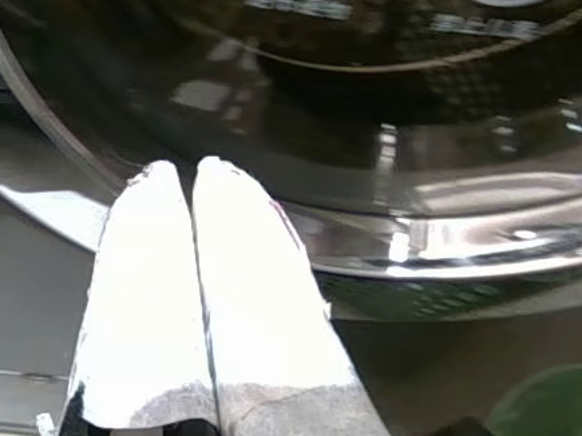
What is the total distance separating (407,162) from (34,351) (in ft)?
1.018

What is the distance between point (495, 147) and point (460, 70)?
2.22 inches

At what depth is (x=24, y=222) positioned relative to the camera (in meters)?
0.453

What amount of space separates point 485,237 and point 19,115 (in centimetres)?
23.9

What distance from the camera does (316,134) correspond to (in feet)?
1.358

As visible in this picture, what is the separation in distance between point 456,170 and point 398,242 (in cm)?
4.9

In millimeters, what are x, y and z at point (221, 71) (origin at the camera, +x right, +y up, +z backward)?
(-31, 63, -377)

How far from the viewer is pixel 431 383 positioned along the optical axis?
66.0 cm

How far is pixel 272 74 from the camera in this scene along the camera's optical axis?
381 mm

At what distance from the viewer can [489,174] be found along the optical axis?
0.443 m

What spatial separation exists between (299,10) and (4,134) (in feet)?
0.472

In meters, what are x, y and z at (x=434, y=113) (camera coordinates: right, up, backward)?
(0.061, 0.047, -0.408)

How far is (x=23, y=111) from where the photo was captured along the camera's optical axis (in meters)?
0.373

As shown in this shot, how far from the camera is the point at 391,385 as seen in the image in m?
0.661

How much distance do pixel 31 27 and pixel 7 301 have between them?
0.821 feet

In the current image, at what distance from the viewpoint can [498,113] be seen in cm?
41.2

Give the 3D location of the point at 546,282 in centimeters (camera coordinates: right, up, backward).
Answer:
(13.1, -3.4, -49.5)

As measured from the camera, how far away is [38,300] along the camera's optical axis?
537 mm

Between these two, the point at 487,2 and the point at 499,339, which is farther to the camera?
the point at 499,339
